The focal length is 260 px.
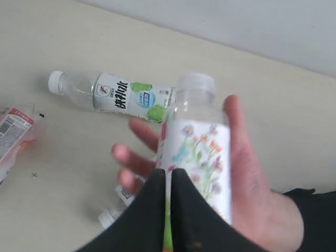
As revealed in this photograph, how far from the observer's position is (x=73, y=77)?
17.29 inches

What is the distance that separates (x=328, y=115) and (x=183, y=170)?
19.53 inches

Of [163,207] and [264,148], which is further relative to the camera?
[264,148]

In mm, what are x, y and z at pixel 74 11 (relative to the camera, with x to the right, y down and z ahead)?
(-204, -228, 573)

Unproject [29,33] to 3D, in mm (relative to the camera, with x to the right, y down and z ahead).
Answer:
(-284, -170, 538)

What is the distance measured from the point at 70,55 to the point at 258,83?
38.1 cm

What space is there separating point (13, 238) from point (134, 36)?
0.421 meters

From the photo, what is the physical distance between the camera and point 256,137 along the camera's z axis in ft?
1.556

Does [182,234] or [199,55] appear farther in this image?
[199,55]

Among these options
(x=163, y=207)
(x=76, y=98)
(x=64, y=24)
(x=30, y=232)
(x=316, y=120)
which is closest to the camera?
(x=163, y=207)

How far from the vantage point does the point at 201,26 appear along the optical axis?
1.777 feet

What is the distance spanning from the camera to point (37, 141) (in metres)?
0.441

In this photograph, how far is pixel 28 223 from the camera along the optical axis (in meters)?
0.385

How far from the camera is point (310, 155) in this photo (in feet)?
1.534

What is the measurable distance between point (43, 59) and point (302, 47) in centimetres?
50.6

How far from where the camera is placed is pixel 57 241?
37.8 cm

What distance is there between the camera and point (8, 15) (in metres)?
0.554

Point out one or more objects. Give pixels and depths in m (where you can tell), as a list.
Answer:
- floral fruit-label bottle [199,148]
- green-white bottle [121,94]: 0.422 m
